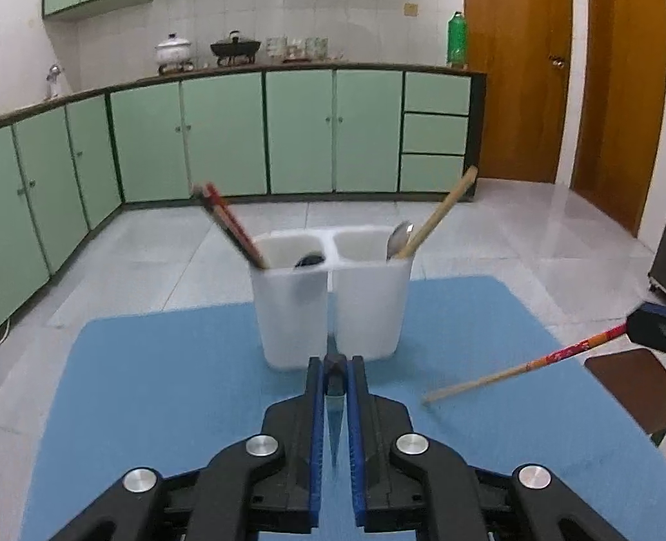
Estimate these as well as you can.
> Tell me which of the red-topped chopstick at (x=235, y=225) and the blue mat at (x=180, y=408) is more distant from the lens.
the blue mat
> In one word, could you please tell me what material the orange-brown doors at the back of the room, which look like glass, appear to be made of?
Wood
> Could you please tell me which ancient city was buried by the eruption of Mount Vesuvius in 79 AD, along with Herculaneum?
Pompeii was buried by that eruption.
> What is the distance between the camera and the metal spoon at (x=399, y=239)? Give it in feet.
approx. 1.2 feet
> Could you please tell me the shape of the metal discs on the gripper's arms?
The metal discs are round.
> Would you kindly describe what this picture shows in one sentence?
A black gripper reaches over a blue surface towards a white two-part holder with utensils in it, while a stick held out from the right hovers nearby, in a tiled kitchen with pale green cabinets.
